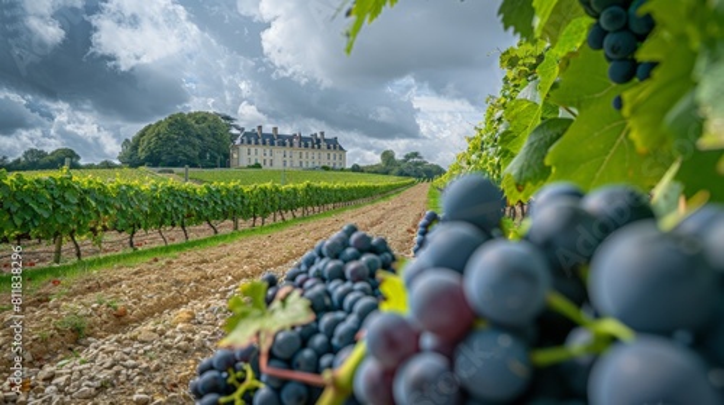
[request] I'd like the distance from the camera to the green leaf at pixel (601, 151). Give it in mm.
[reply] 555 millimetres
